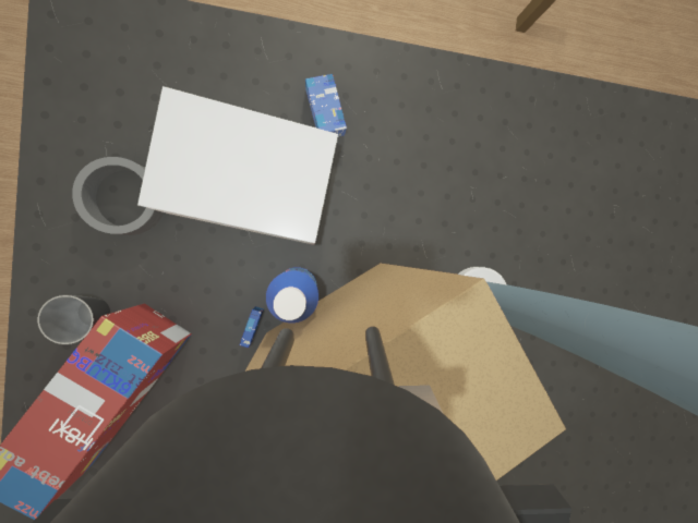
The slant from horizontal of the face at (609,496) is 0°.
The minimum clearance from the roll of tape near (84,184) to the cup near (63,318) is 82 millimetres.
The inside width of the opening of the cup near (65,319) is 55 millimetres.
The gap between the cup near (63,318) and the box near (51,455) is 14 millimetres.
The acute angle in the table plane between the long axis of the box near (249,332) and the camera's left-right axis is 70°.
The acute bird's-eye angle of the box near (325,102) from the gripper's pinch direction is 76°.
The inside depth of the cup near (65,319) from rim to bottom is 42 millimetres.
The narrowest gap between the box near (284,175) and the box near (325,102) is 13 millimetres.
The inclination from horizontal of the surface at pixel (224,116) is 0°.
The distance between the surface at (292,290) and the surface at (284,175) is 146 millimetres.
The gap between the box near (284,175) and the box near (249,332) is 103 millimetres.
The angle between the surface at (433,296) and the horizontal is 90°.
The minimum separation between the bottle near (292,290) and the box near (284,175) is 36 millimetres.
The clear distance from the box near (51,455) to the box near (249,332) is 69 millimetres.
